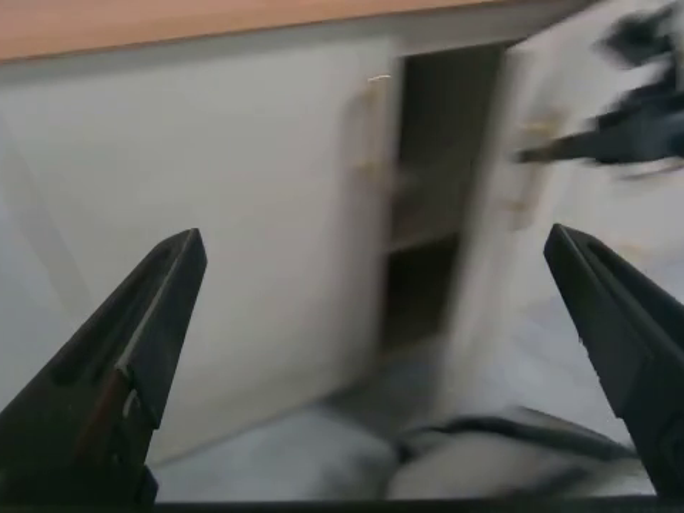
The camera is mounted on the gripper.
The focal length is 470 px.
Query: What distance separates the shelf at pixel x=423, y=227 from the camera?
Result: Approximately 0.716 meters
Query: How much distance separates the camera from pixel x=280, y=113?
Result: Approximately 0.473 meters
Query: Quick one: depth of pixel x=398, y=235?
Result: Approximately 0.696 meters
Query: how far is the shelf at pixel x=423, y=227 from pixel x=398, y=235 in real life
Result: Approximately 0.049 meters
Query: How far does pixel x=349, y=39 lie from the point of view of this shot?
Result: Approximately 0.458 meters
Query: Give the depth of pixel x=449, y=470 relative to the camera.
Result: Approximately 0.626 meters
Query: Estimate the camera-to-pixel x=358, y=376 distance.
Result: Approximately 0.952 meters
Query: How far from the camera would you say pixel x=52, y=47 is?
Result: Approximately 0.344 meters
